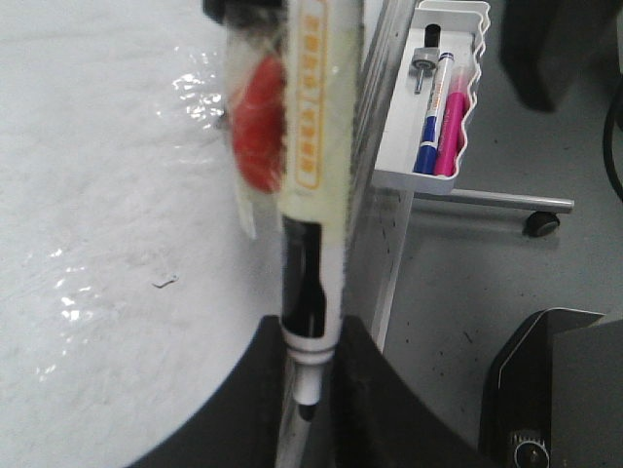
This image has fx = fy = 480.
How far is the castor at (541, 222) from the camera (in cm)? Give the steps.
Actual size ≈ 5.7 cm
Edge pixels: (541, 212), (541, 237)
Apparent size = 237 − 212 = 25 px
Distance = focal length × actual size / apparent size = 480 × 5.7 / 25 = 109.4 cm
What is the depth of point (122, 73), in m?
0.193
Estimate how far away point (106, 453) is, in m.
0.159
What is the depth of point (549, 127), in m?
1.192
